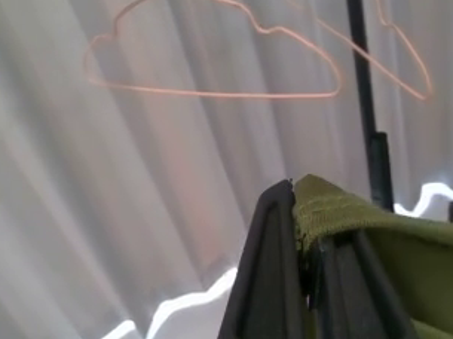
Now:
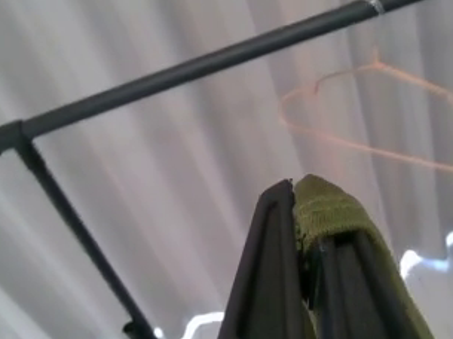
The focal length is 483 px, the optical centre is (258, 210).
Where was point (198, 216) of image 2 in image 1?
[33, 233]
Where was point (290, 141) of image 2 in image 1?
[131, 141]
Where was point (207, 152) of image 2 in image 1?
[35, 156]
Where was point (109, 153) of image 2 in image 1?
out of view
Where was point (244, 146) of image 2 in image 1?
[79, 148]
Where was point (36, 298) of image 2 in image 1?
out of view
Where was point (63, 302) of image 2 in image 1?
out of view
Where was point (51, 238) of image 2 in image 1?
out of view
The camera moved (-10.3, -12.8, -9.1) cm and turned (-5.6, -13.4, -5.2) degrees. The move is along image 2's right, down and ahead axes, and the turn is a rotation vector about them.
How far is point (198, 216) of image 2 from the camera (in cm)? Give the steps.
In image 1: (33, 233)
Lens distortion: small
Corrected for the turn = (33, 233) rotated by (5.6, 13.4, 5.2) degrees = (160, 172)
Shift in y = 172 − 216 = -44 px
Pixels from centre = 172 − 210 = -38 px
Depth = (focal length × move down − pixels from centre × move ahead) ÷ shift = (483 × (-12.8) − (-38) × (-9.1)) ÷ (-44) = (-6182.4 − 345.8) ÷ (-44) = -6528.2 ÷ (-44) = 148.4 cm
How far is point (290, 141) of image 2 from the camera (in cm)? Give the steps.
In image 1: (131, 141)
Lens distortion: small
Corrected for the turn = (131, 141) rotated by (5.6, 13.4, 5.2) degrees = (254, 89)
Shift in y = 89 − 141 = -52 px
Pixels from centre = 89 − 210 = -121 px
Depth = (focal length × move down − pixels from centre × move ahead) ÷ shift = (483 × (-12.8) − (-121) × (-9.1)) ÷ (-52) = (-6182.4 − 1101.1) ÷ (-52) = -7283.5 ÷ (-52) = 140.1 cm
